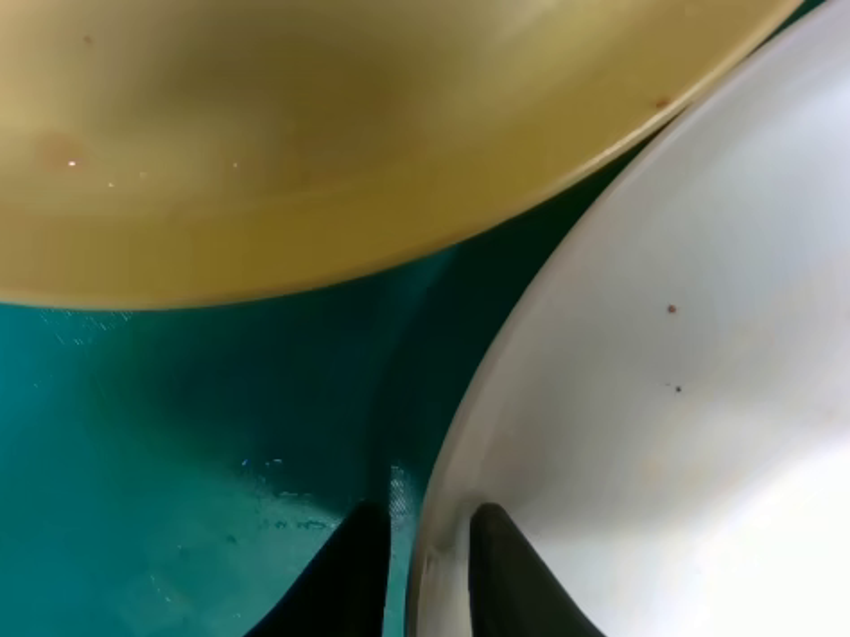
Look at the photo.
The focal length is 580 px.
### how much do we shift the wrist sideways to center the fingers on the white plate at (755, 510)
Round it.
Just about 0.06 m to the right.

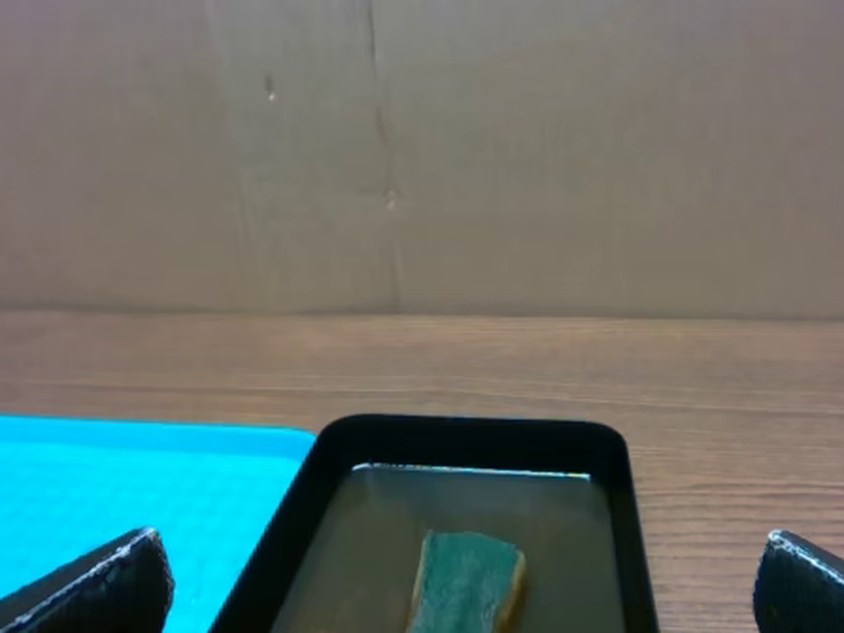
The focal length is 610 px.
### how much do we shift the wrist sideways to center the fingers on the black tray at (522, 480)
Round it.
Just about 0.04 m to the right.

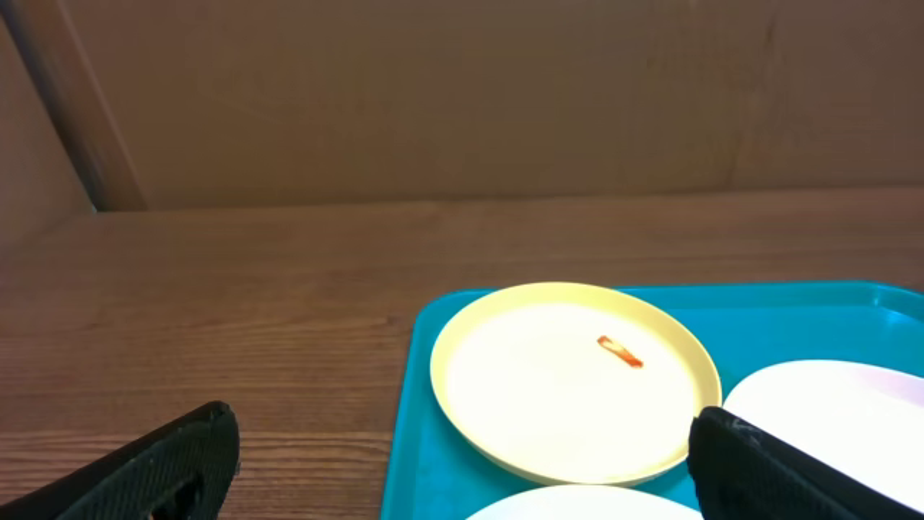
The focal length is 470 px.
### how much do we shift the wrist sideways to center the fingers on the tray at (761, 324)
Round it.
Just about 0.24 m to the right.

